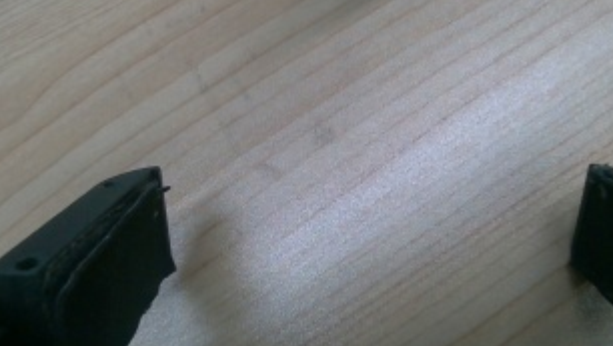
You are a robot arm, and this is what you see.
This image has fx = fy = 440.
estimated depth of the spot at pixel x=341, y=135:
11 cm
camera depth of the spot at pixel x=307, y=221:
11 cm
camera-to-spot at pixel x=377, y=297 distance:
10 cm
the spot at pixel x=319, y=135 camera depth:
11 cm
